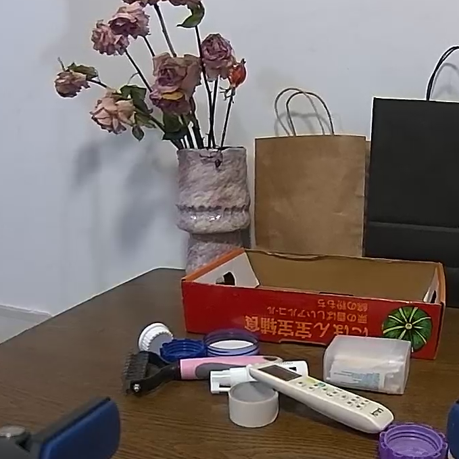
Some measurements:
Hey, how wide's the white cap located at column 251, row 401? (Unit: millimeters) Roughly is fine.
=> 44 mm
If I'm looking through this camera, how far away is the orange-edged cardboard box? (Unit: millimeters) Roughly is fine.
=> 604 mm
How far is the white cap located at column 251, row 401 from me, looking through this camera? (Unit: millimeters) Roughly is fine.
=> 465 mm
